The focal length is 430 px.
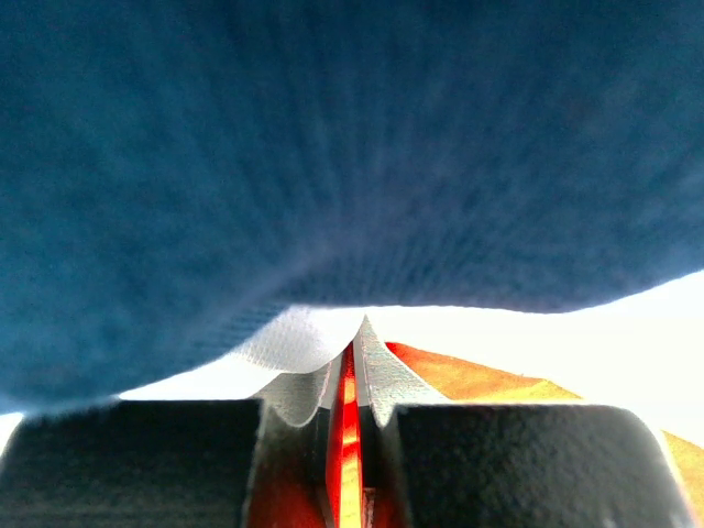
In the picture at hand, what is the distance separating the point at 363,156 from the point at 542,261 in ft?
0.10

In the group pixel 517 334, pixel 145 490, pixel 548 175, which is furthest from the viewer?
pixel 517 334

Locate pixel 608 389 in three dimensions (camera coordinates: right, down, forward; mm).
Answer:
(116, 54, 195)

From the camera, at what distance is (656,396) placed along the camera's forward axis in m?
0.20

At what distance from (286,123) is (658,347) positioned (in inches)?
7.97

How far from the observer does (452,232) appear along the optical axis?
0.192 ft

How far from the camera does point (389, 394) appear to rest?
0.08 meters

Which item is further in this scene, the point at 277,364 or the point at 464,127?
the point at 277,364

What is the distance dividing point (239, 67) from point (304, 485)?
0.161 feet

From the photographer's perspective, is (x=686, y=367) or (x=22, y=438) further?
(x=686, y=367)

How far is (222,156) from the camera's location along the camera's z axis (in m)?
0.05

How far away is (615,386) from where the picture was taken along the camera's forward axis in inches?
7.66

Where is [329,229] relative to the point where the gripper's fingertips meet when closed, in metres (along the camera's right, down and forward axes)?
(-0.002, -0.023, -0.093)

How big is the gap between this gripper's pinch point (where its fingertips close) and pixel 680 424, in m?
0.18

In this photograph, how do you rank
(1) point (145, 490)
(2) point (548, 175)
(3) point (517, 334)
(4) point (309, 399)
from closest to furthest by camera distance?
(1) point (145, 490), (2) point (548, 175), (4) point (309, 399), (3) point (517, 334)

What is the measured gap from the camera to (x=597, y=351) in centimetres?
18.2

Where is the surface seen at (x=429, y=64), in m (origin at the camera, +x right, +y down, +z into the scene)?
(0.008, -0.021, 0.044)

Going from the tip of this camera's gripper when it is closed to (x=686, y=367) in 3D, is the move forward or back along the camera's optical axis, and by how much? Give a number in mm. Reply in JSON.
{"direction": "forward", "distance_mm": 44}

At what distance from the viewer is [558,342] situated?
17.8cm

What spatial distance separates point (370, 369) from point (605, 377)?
0.488 feet

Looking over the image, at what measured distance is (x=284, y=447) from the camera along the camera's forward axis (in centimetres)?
4.2

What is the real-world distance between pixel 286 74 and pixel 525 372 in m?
0.18

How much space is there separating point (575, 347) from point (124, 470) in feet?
0.61

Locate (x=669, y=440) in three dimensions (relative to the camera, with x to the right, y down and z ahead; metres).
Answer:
(0.160, 0.086, 0.217)

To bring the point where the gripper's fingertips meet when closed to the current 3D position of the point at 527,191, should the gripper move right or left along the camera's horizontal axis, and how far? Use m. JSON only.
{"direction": "right", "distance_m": 0.023}

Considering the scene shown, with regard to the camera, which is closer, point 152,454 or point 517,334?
point 152,454

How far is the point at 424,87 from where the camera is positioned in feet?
0.15
